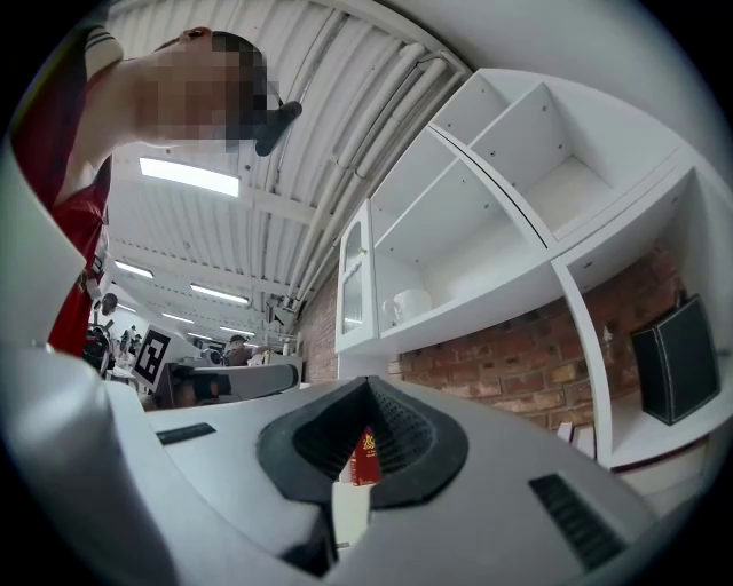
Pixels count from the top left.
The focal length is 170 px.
**Which object lies further away from the lens, point (502, 339) or point (353, 316)?**
Point (353, 316)

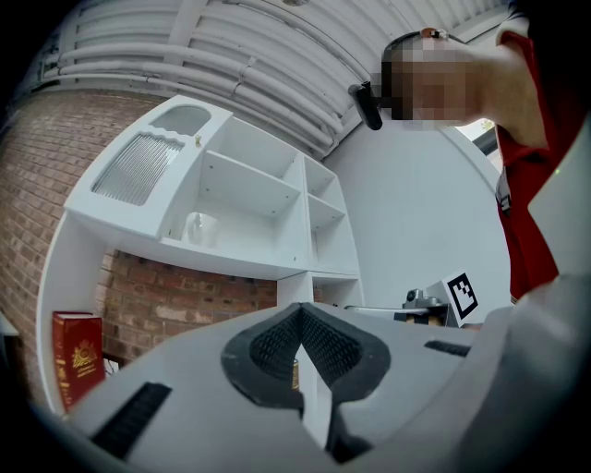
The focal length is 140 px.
**Which object lies further away from the lens, point (281, 222) or point (398, 130)?**
Point (398, 130)

